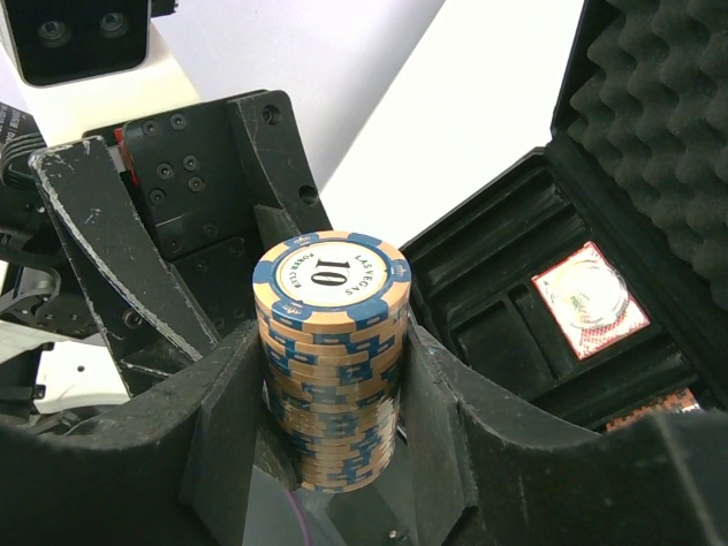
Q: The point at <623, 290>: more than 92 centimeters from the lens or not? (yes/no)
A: no
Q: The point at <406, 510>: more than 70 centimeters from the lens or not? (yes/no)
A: no
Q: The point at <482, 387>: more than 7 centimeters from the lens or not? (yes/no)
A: yes
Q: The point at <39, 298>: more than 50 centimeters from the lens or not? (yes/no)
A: no
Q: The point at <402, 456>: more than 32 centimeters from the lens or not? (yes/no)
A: yes
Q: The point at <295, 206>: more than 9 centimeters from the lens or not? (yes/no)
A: yes
